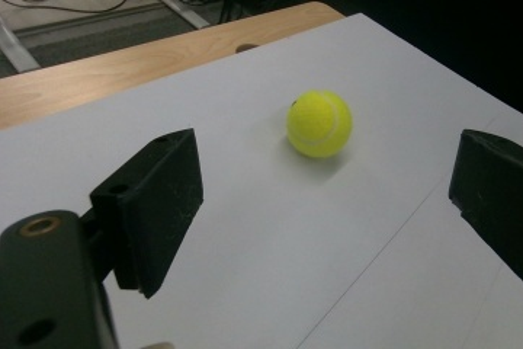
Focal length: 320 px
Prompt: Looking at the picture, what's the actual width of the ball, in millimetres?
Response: 62 mm

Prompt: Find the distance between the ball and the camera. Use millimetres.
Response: 286 mm

